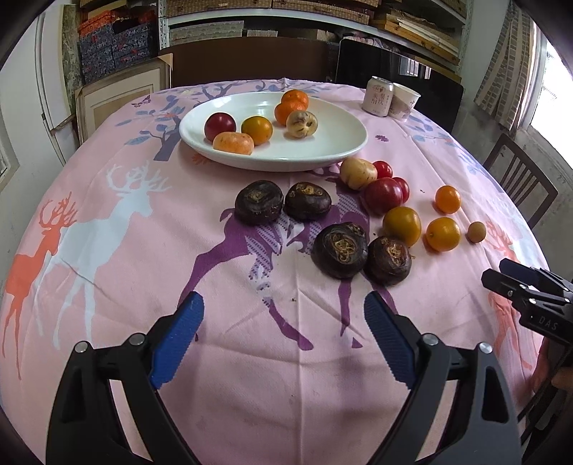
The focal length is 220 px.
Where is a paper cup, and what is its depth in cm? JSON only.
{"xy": [404, 99], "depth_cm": 37.7}
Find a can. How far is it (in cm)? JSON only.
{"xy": [379, 94], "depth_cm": 38.1}
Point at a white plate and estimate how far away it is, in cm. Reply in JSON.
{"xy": [341, 134], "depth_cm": 29.2}
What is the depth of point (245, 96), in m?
0.333
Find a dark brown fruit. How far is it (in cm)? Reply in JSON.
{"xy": [339, 252], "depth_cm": 15.6}
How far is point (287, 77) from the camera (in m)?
0.943
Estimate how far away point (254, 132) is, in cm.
23.7
